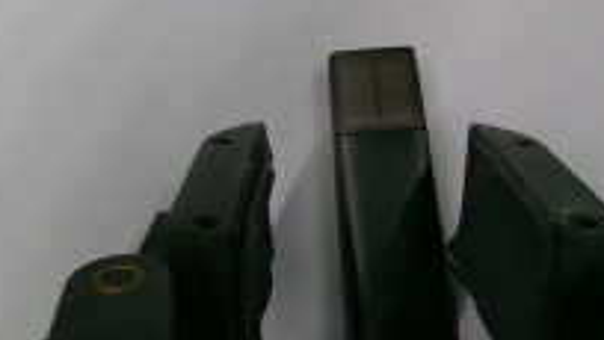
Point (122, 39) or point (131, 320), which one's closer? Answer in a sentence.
Point (131, 320) is closer to the camera.
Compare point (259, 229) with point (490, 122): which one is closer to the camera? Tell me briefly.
Point (259, 229), by the look of it.
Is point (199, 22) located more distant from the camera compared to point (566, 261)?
Yes.
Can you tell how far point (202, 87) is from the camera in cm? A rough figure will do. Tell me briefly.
Looks like 12 cm.
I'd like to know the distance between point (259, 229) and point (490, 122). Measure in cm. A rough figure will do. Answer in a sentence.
That's roughly 5 cm.
